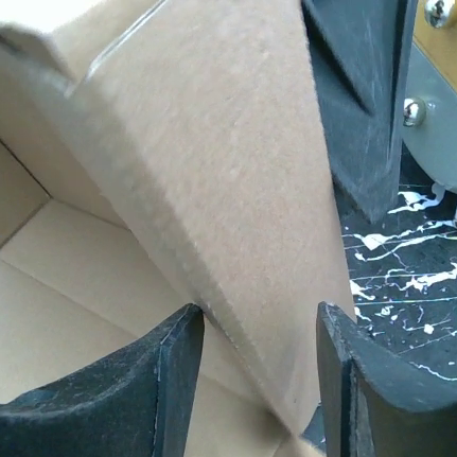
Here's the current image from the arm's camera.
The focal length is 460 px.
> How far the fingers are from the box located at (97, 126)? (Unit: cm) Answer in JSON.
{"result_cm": 8.2}
